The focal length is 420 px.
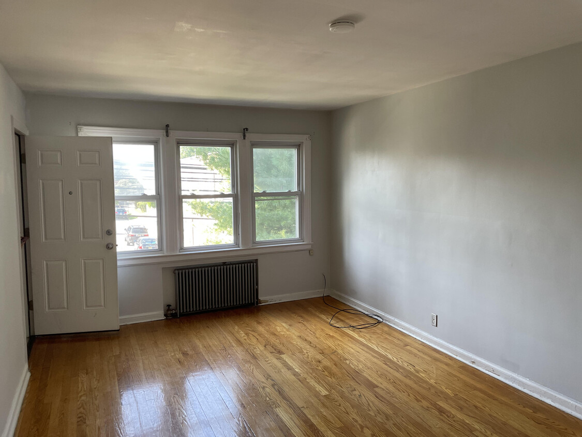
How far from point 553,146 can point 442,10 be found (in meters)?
1.40

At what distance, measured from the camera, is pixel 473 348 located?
3494 mm

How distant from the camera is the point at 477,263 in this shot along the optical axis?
3418mm

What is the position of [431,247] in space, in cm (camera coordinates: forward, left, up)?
(389, -130, -27)

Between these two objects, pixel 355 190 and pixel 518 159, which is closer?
pixel 518 159

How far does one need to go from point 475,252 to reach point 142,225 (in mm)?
3390

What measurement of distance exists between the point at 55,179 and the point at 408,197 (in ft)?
11.2

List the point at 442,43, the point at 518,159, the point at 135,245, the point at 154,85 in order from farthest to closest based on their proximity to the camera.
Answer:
1. the point at 135,245
2. the point at 154,85
3. the point at 518,159
4. the point at 442,43

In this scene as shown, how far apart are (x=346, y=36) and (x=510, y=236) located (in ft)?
6.25

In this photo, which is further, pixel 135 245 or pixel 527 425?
pixel 135 245

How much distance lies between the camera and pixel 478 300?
3.42m

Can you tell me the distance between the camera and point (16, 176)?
11.7 ft

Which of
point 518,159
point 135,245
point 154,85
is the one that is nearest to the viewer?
point 518,159

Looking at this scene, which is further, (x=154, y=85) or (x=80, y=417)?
(x=154, y=85)

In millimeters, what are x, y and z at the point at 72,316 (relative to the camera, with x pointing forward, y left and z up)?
(4160, 2157, -969)

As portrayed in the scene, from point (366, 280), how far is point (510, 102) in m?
2.50

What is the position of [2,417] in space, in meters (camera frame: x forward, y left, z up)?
(2.39, 1.64, -1.13)

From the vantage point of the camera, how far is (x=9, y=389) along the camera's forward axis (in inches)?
103

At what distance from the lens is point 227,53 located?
8.89 feet

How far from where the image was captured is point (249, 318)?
15.5 feet

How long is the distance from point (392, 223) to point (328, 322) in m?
1.27

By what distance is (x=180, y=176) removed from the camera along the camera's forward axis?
4770mm

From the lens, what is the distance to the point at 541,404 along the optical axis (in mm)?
2869
